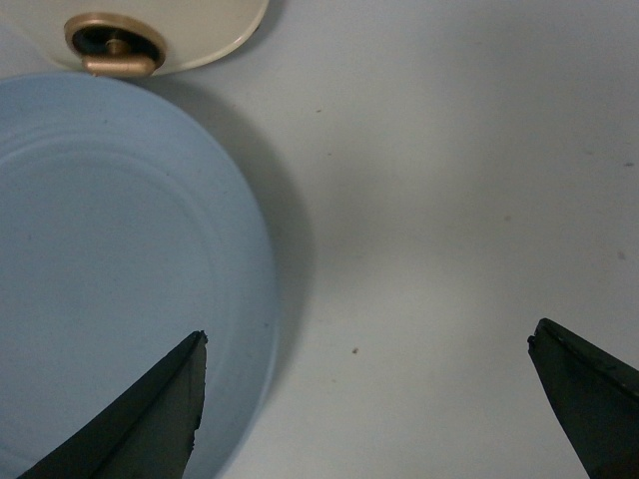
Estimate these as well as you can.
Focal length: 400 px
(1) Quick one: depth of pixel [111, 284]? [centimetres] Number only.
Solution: 20.3
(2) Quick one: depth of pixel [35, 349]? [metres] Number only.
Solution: 0.203
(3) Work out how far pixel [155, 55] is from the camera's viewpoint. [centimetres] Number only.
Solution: 17.8
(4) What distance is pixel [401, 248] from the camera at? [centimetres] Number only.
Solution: 19.9
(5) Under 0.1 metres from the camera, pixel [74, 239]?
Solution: no
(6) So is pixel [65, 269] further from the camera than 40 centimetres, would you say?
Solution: no
